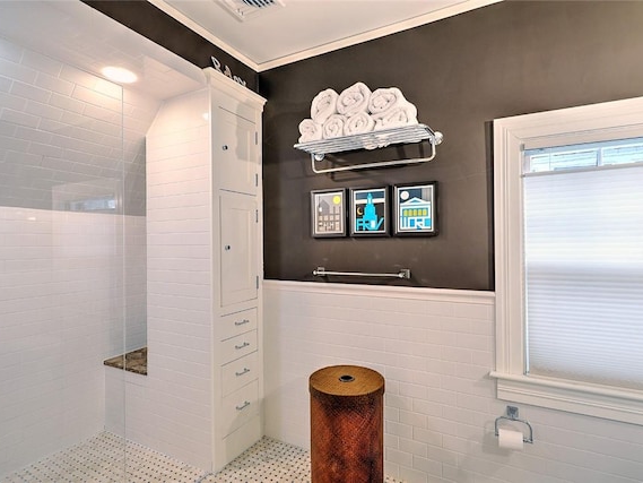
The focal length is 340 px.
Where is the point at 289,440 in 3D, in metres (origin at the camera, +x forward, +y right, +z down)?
(2.31, -0.21, 1.34)

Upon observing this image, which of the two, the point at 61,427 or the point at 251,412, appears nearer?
the point at 61,427

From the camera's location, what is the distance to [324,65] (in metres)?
2.19

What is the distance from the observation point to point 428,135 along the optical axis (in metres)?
1.76

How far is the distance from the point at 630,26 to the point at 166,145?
249cm

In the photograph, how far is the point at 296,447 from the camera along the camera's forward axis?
7.48 ft

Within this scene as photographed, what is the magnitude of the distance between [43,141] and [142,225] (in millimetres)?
703

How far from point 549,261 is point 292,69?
76.3 inches

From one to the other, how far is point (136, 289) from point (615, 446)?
2.70 m

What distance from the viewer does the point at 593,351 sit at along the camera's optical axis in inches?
61.3

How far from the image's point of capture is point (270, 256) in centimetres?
242

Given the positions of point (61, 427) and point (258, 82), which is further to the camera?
point (258, 82)

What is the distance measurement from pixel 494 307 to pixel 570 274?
372 mm

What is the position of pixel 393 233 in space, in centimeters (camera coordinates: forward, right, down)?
(198, 42, -5)

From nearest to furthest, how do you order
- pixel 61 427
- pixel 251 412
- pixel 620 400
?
pixel 620 400
pixel 61 427
pixel 251 412

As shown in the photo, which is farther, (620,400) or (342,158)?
(342,158)

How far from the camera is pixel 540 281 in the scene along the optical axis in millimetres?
1659

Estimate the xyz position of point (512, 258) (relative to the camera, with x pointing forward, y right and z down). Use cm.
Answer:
(168, 96, 8)

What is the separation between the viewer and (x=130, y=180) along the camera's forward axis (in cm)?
228

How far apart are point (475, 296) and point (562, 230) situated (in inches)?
20.3

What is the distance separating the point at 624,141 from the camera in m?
1.50

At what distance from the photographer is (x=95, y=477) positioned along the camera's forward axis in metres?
1.88

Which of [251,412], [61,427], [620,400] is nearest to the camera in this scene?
[620,400]
